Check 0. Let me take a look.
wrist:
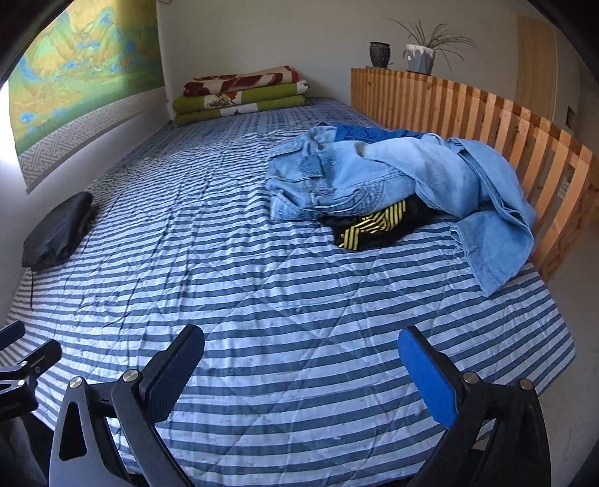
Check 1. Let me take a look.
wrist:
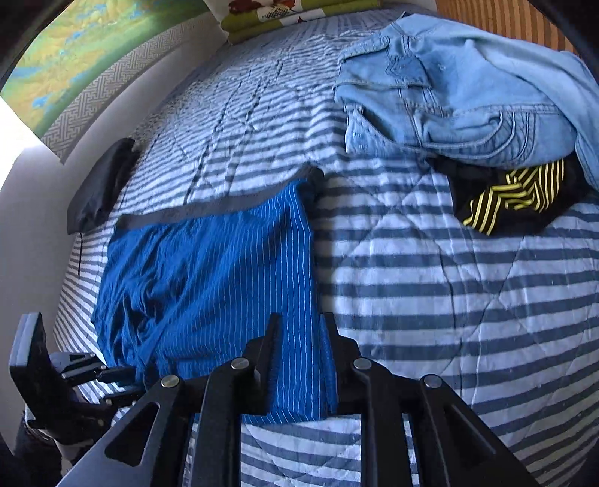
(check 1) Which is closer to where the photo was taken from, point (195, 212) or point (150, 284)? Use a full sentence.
Of point (195, 212) and point (150, 284), the one in front from the camera's view is point (150, 284).
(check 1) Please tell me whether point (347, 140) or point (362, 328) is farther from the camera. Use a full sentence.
Comparing point (362, 328) and point (347, 140), the more distant object is point (347, 140).
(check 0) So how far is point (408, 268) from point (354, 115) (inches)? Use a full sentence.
The distance of point (408, 268) from point (354, 115) is about 39.9 inches.
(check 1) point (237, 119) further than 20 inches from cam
No.
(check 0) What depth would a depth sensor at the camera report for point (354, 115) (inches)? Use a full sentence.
From the lens, point (354, 115) is about 38.4 inches away.
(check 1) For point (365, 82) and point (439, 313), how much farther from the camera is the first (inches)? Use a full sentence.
The camera's distance to point (365, 82) is greater than its distance to point (439, 313) by 1.9 inches.
